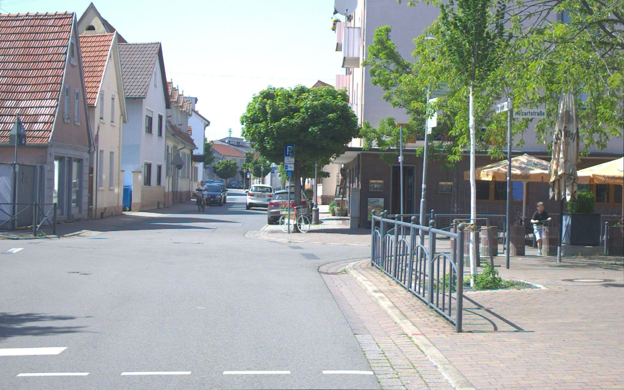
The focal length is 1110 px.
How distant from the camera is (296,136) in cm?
3739

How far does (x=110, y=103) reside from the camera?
46.2 m

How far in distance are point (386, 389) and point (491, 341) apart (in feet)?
8.49

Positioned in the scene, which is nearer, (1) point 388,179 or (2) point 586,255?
(2) point 586,255

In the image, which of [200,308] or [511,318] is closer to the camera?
[511,318]

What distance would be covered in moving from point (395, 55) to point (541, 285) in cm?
2013

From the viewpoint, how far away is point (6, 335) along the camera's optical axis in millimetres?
11139

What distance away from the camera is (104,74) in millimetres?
45941

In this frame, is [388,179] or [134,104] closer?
[388,179]

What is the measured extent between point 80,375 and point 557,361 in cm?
382

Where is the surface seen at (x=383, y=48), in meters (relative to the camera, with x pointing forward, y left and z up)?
(35.30, -2.35, 4.47)

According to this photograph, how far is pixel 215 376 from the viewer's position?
27.7 feet

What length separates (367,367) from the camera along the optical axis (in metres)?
9.03

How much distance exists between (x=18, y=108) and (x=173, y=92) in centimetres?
2585

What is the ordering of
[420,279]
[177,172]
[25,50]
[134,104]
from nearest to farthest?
[420,279], [25,50], [134,104], [177,172]

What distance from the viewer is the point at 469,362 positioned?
29.7ft

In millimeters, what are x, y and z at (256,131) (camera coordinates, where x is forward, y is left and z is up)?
(38869, 1879, 2077)

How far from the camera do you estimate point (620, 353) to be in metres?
9.44

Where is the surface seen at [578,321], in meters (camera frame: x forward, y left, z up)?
(11.57, -2.79, -1.34)

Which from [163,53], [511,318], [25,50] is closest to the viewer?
[511,318]

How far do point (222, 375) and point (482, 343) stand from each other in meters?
2.81

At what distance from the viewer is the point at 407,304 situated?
44.2 feet

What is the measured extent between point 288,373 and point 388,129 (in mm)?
27076
